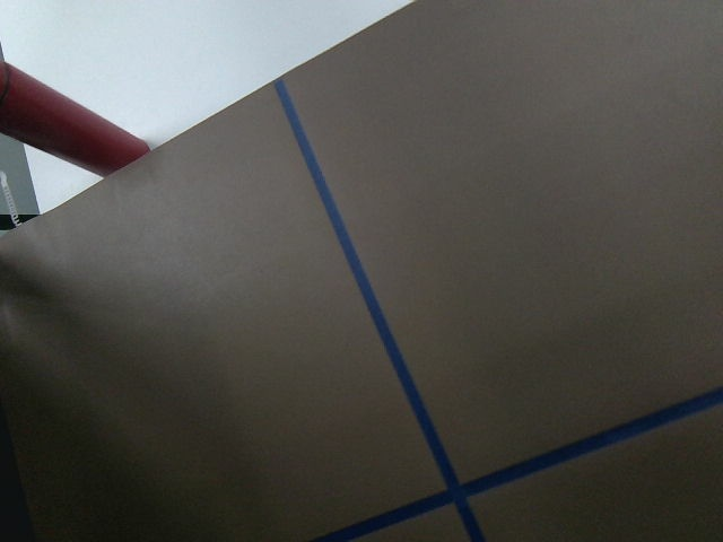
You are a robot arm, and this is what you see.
what's the real distance the spot at pixel (x=297, y=130) to the spot at pixel (x=537, y=427)
Measure in centimeters. Round it. Digits only.
32
Which has the larger distance to the camera, the spot at pixel (x=391, y=304) or the spot at pixel (x=127, y=333)?
spot at pixel (x=127, y=333)
Say the depth of the spot at pixel (x=50, y=472). Measure in centimeters. Round it. Digits only.
50
In this picture, how far from the camera is the spot at pixel (x=210, y=465) in centimeters? Round it. Digits only.
45
Report the depth value at the spot at pixel (x=446, y=410). Measure in centimeters. Round it. Digits only.
40
Is the spot at pixel (x=537, y=427) less than 91 centimetres away from where the picture was taken? Reply YES or NO.
YES
